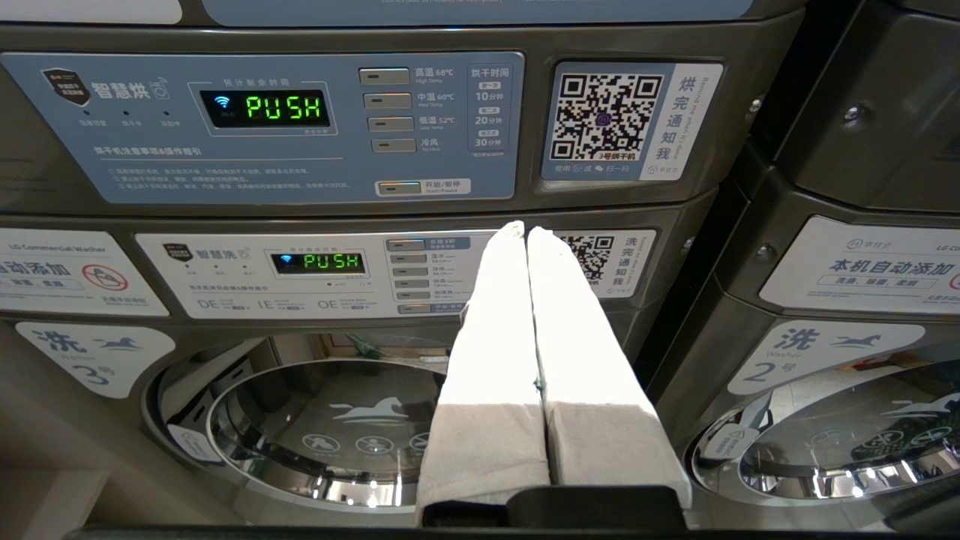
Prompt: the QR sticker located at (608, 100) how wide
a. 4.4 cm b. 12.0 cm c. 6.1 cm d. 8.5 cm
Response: c

